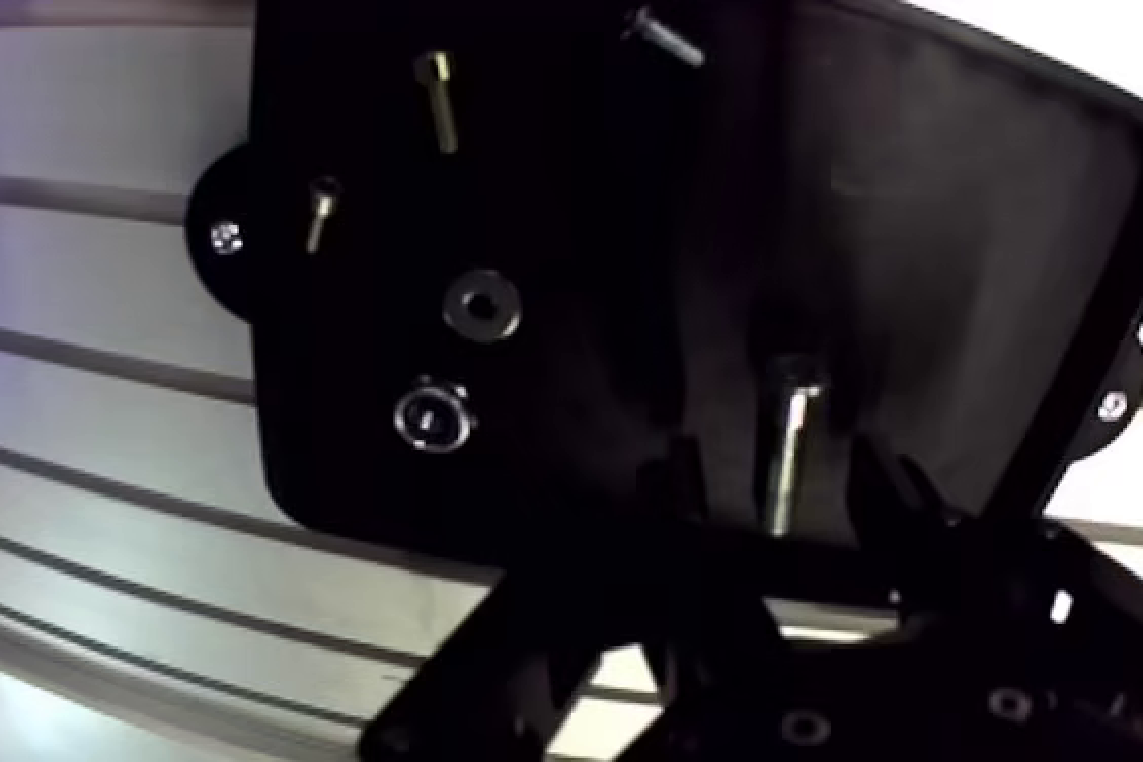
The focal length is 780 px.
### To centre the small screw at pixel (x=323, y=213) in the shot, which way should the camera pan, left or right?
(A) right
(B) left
B

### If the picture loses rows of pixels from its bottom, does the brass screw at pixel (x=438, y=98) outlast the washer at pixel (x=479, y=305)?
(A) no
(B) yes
B

